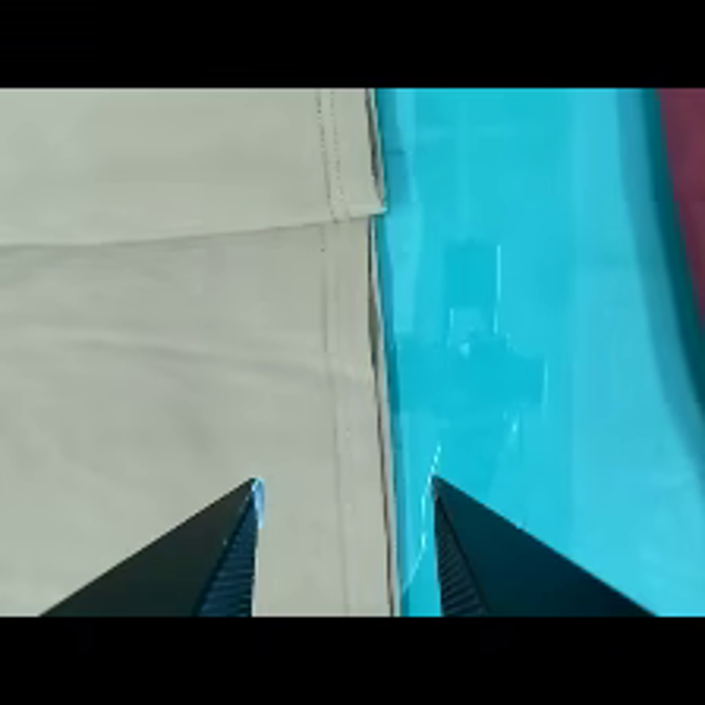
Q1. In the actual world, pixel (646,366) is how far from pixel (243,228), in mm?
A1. 182 mm

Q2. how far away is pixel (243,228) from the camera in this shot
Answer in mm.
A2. 319 mm

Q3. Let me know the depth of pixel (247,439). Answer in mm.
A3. 333 mm

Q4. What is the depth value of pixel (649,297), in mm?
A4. 299 mm

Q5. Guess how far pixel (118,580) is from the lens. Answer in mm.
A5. 114 mm

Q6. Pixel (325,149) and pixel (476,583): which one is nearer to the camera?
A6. Pixel (476,583)

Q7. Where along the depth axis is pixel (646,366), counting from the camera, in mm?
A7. 303 mm

